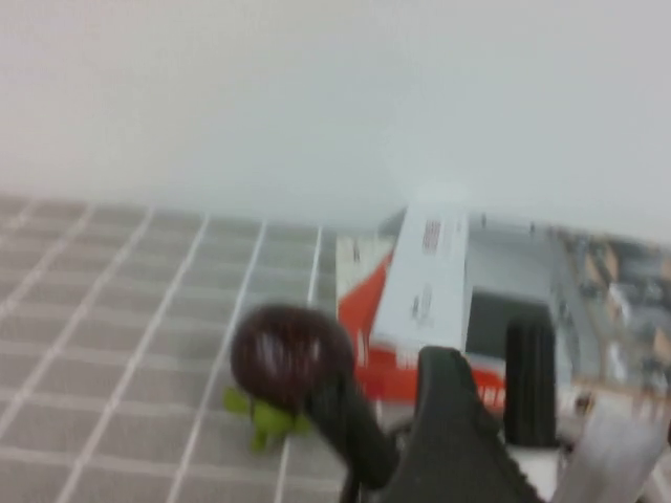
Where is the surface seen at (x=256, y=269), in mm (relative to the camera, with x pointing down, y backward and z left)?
(8, -502, 57)

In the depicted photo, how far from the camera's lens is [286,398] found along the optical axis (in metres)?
0.31

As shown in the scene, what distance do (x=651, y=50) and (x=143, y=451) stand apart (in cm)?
41.7

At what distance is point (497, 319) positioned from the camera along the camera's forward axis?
15.61 inches

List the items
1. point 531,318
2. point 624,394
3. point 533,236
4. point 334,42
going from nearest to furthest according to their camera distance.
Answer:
point 624,394 → point 531,318 → point 334,42 → point 533,236

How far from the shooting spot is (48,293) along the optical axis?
45.4 centimetres

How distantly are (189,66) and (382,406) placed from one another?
0.29 m

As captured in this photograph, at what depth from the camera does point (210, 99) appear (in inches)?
19.42

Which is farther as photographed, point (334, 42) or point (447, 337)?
point (334, 42)

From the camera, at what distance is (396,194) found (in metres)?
0.52

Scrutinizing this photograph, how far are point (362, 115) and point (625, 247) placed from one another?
0.754ft

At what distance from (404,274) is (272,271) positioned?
0.380ft

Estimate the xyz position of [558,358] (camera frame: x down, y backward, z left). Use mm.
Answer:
(57, -367, -132)

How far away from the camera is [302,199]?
53.1 cm

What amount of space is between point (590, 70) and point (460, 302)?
19.6cm

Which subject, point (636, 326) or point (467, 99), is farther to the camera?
point (467, 99)

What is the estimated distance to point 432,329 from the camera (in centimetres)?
38.2

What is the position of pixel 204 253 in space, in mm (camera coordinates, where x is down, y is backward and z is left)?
(-6, -522, 102)

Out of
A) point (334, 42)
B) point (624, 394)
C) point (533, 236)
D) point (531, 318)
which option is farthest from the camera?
point (533, 236)

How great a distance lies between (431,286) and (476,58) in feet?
0.56

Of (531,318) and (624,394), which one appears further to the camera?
(531,318)

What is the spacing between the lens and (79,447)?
1.077 feet

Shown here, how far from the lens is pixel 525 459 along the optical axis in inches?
8.16
